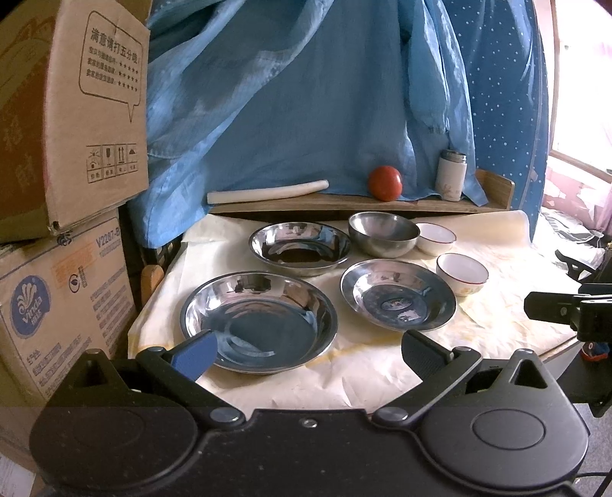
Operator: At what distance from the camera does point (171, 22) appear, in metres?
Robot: 0.248
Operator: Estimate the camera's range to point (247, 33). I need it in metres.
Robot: 0.300
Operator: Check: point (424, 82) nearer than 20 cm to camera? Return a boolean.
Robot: False
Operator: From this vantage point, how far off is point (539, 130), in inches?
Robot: 22.5
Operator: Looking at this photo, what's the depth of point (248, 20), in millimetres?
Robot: 297
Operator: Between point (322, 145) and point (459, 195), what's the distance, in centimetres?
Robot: 32.1
